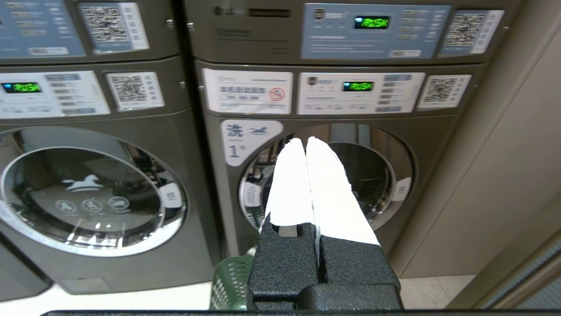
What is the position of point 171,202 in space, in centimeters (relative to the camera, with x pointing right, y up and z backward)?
(-33.0, -13.1, -85.3)

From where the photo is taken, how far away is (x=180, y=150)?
74.4 cm

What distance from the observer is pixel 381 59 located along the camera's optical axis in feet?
1.898

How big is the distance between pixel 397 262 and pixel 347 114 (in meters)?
0.837

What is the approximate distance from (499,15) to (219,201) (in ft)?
2.850

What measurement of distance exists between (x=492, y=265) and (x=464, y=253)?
24.79 inches

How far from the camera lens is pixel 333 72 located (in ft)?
1.938

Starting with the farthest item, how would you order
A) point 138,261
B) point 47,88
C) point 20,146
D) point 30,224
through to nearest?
point 138,261 → point 30,224 → point 20,146 → point 47,88

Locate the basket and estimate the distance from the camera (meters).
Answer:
(232,281), 1.039 meters

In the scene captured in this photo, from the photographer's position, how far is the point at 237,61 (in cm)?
57.2

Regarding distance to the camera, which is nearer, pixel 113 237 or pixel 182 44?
pixel 182 44

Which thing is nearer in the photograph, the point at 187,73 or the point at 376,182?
the point at 187,73

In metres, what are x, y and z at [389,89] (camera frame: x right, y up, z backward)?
(0.240, 0.154, -0.628)

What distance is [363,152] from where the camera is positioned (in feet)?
2.504

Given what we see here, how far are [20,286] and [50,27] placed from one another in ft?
3.572

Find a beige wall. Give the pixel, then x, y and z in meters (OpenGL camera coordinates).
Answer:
[504,176], at (0.669, -0.052, -0.846)

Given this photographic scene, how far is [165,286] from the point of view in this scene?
117.1 cm

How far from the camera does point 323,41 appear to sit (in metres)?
0.548

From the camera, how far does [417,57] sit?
584 mm
